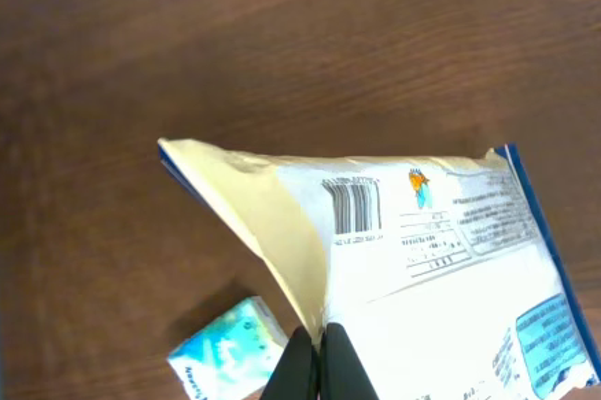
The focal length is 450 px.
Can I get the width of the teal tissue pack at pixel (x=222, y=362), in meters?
I'd estimate 0.052 m.
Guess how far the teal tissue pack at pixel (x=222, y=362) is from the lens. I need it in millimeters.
The camera is 292 mm from the teal tissue pack at pixel (x=222, y=362).
